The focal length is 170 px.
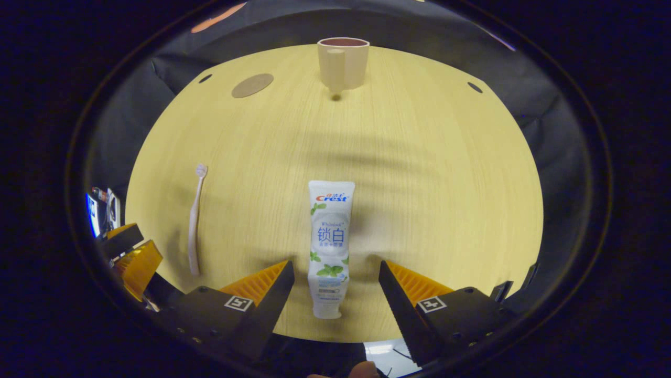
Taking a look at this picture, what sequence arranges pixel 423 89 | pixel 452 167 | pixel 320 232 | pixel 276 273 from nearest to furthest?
pixel 276 273
pixel 320 232
pixel 452 167
pixel 423 89

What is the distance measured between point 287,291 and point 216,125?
0.959ft

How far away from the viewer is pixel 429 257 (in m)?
0.149

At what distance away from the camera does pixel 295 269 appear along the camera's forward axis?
0.152 meters

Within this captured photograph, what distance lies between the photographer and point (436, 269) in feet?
0.476

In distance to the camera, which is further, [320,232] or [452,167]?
[452,167]

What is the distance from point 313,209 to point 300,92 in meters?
0.211

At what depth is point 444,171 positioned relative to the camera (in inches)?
6.88

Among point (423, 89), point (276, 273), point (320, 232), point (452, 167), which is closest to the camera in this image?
point (276, 273)

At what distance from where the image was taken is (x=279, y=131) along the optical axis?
19.5 centimetres

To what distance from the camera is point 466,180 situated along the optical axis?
0.171m

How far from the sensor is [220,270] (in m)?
0.150

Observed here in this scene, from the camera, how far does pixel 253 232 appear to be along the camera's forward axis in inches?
6.41

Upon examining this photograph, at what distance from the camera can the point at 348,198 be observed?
160mm

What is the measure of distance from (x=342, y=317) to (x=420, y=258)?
0.366ft

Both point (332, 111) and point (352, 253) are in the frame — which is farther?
point (332, 111)

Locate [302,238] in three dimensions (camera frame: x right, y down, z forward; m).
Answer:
(-0.034, 0.051, 0.160)

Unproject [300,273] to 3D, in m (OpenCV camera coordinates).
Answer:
(-0.037, 0.093, 0.150)

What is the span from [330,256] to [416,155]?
0.522ft

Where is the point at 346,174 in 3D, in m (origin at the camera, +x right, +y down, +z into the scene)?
(0.011, -0.023, 0.177)

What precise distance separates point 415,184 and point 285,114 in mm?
198

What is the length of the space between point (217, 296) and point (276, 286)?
0.046 meters

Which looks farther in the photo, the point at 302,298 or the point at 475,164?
the point at 475,164
